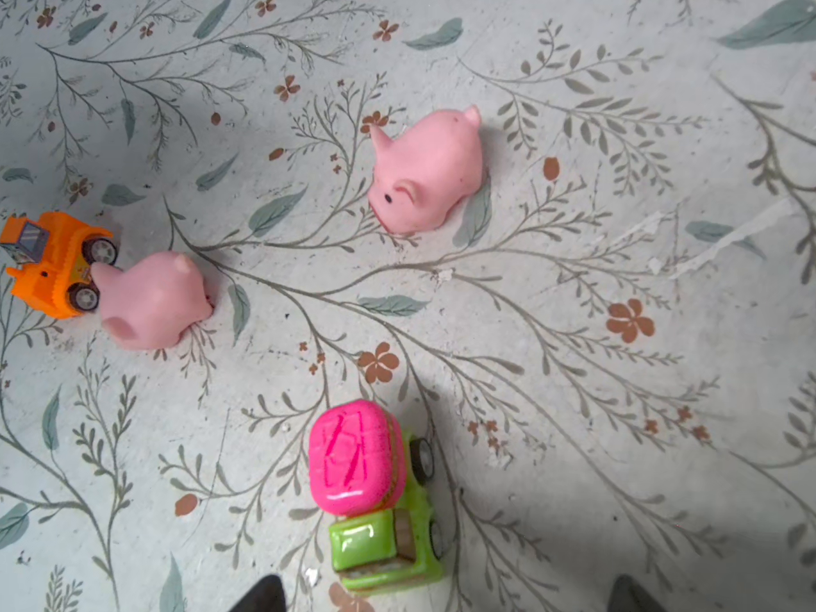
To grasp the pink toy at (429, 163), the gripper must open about 1.5 in.
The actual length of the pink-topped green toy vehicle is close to 2.1 in.
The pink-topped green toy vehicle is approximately 1.2 in in width.
